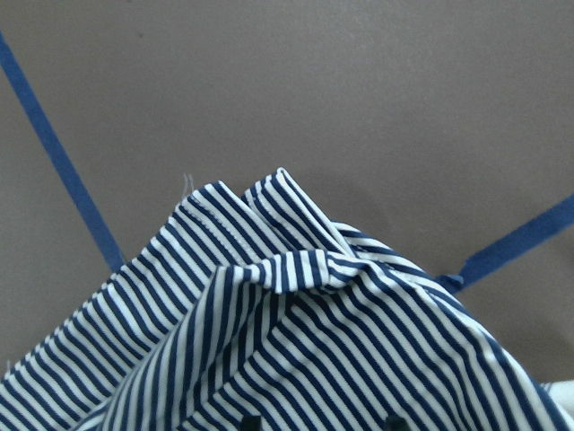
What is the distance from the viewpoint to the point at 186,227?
19.0cm

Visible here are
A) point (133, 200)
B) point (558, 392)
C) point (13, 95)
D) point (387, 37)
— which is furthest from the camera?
point (13, 95)

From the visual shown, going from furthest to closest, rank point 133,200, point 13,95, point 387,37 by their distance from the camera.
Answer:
1. point 13,95
2. point 133,200
3. point 387,37

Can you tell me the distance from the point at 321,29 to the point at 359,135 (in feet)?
0.180

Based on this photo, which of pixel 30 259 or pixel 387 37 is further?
pixel 30 259

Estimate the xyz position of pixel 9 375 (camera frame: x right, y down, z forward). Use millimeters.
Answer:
(-140, 81, 208)

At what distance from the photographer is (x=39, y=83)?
0.759 feet

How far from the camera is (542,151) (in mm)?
171

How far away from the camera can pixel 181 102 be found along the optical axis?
211 millimetres

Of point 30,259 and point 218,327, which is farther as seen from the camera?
point 30,259

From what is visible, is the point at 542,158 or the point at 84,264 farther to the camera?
the point at 84,264

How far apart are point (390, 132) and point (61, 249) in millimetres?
178

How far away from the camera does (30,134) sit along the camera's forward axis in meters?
0.230

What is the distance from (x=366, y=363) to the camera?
0.161 meters

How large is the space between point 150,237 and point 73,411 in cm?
8.9

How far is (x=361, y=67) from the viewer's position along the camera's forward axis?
0.191m

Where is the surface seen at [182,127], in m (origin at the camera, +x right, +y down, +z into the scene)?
(-0.053, -0.043, 0.209)

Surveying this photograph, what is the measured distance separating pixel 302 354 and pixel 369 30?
147 millimetres

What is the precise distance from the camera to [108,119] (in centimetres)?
21.9

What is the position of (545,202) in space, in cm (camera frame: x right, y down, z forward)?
(10.5, -0.5, 16.9)

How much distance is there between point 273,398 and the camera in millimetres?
170

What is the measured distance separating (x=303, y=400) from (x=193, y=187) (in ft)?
0.360

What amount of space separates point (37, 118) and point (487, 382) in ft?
0.825
